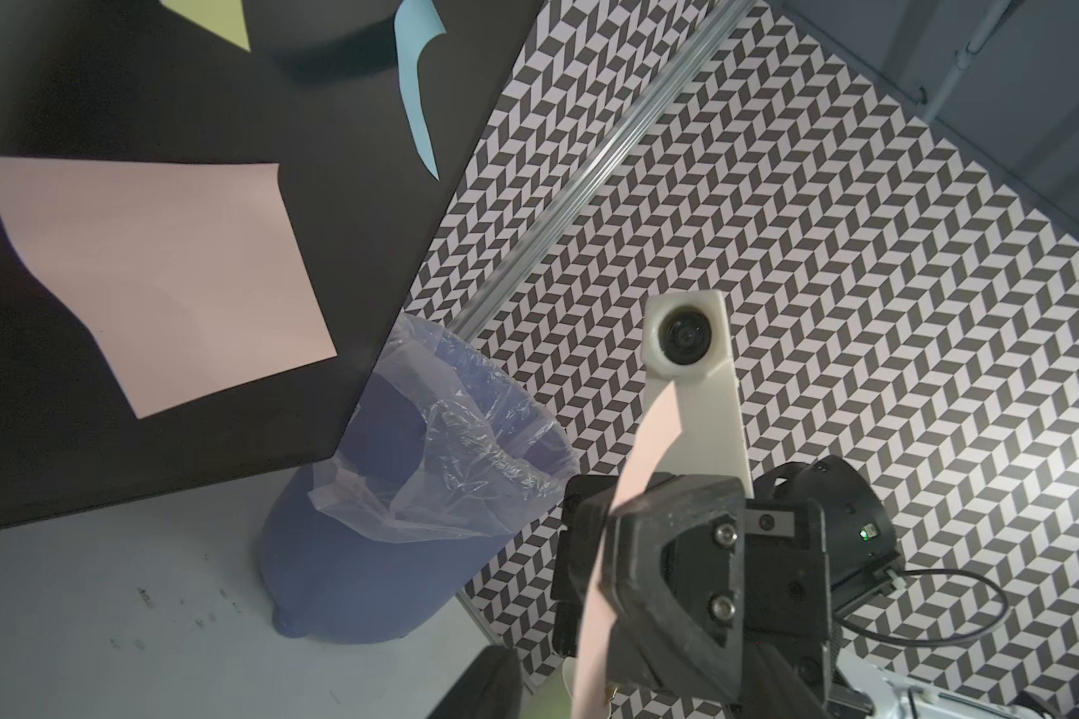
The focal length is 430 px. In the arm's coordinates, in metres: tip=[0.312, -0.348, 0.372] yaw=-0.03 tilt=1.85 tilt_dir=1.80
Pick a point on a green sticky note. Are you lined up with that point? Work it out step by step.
Green sticky note: at (226, 25)
Going straight down, the gripper lands at: (601, 650)
Error right in the image ~ -0.169 m
Error up in the image ~ 0.032 m
Image right, in the arm's axes = (cos(yaw), sin(yaw)) = (cos(-0.03), sin(-0.03)) = (1.000, -0.030)
Image up, in the arm's axes = (-sin(yaw), cos(yaw)) = (0.030, 1.000)
Move = error right * image right + error up * image up = -0.169 * (1.000, -0.030) + 0.032 * (0.030, 1.000) = (-0.168, 0.037) m
Goal = tip + move = (0.312, -0.348) + (-0.168, 0.037) = (0.144, -0.311) m
Length of the move = sqrt((-0.168)**2 + 0.037**2) = 0.172 m
Lined up (within 0.02 m)? 0.172 >= 0.02, so no
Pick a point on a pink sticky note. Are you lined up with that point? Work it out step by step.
Pink sticky note: at (162, 246)
Going straight down, the gripper lands at: (601, 650)
Error right in the image ~ -0.178 m
Error up in the image ~ 0.063 m
Image right, in the arm's axes = (cos(yaw), sin(yaw)) = (cos(-0.03), sin(-0.03)) = (1.000, -0.030)
Image up, in the arm's axes = (-sin(yaw), cos(yaw)) = (0.030, 1.000)
Move = error right * image right + error up * image up = -0.178 * (1.000, -0.030) + 0.063 * (0.030, 1.000) = (-0.176, 0.068) m
Goal = tip + move = (0.312, -0.348) + (-0.176, 0.068) = (0.136, -0.280) m
Length of the move = sqrt((-0.176)**2 + 0.068**2) = 0.189 m
Lined up (within 0.02 m)? 0.189 >= 0.02, so no
